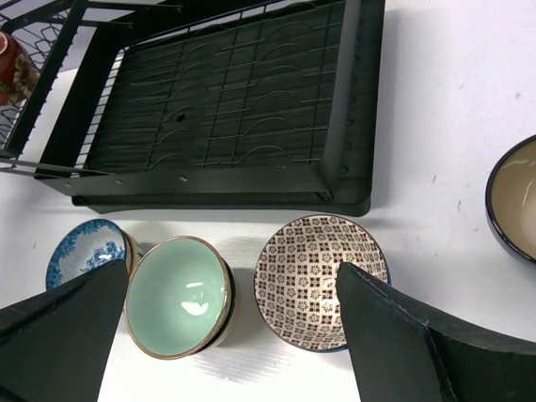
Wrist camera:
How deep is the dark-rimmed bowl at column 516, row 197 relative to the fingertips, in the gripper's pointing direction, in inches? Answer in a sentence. Along where the gripper points, the separation between its tips and the dark-rimmed bowl at column 516, row 197 is 5.4 inches.
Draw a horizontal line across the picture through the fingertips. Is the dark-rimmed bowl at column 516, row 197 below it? No.
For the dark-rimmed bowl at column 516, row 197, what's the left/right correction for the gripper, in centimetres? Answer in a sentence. Measured sideways from the fingers, the position of the dark-rimmed bowl at column 516, row 197 is 23.9 centimetres to the right.
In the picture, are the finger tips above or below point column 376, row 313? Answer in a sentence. In the picture, the finger tips are above point column 376, row 313.
